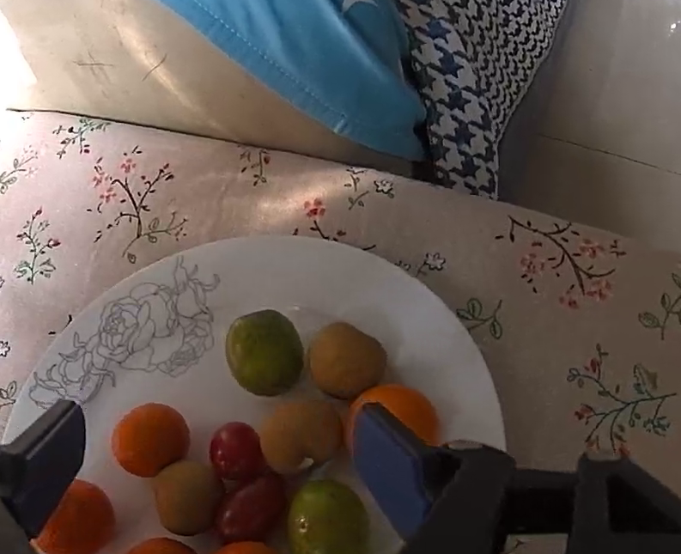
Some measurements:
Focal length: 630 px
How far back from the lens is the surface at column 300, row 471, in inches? 8.5 in
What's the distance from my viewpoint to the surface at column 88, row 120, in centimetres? 37.3 cm
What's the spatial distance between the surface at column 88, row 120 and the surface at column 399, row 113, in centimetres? 19.9 cm
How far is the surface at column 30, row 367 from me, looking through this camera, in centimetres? 28.0 cm
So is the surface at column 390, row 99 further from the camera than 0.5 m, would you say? no
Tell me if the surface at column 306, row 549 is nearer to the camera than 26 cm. yes
